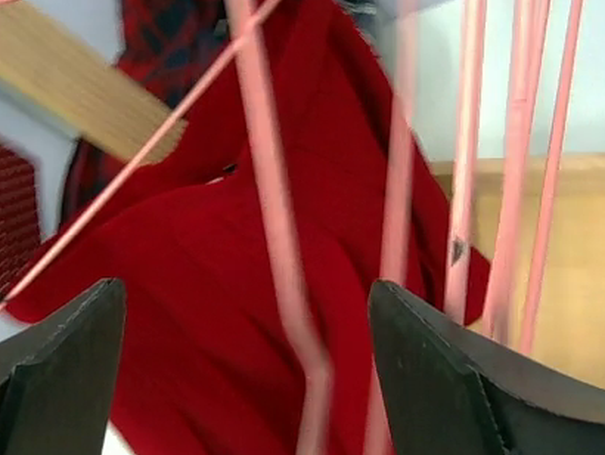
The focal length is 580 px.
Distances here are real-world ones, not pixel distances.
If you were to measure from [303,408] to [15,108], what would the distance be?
80.6cm

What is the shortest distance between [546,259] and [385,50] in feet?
1.192

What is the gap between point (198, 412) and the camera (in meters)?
0.430

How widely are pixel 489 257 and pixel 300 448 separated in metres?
0.252

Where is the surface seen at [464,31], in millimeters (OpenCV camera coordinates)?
(192, -234, 705)

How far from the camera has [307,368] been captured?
481 mm

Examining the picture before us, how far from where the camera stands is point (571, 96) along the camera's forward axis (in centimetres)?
60.7

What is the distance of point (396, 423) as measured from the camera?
4.94 inches

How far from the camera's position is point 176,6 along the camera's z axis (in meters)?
0.735

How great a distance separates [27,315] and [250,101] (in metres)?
0.192

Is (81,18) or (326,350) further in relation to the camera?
(81,18)

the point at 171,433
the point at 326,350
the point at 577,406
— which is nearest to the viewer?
the point at 577,406

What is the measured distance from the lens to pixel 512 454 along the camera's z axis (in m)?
0.071

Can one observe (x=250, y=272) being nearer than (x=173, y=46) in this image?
Yes

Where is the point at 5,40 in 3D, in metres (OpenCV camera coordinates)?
(-0.168, -0.106, 0.310)

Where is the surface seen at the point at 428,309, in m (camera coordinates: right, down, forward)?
(0.026, 0.017, 0.121)

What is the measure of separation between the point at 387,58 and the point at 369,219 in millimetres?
389

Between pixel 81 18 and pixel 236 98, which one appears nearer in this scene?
pixel 236 98

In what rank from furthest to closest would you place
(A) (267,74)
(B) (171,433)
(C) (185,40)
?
(C) (185,40) → (B) (171,433) → (A) (267,74)

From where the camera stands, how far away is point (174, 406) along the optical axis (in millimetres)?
417

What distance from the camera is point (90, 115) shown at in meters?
0.360

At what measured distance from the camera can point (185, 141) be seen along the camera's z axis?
1.247 ft

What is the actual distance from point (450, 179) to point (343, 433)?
10.32 inches
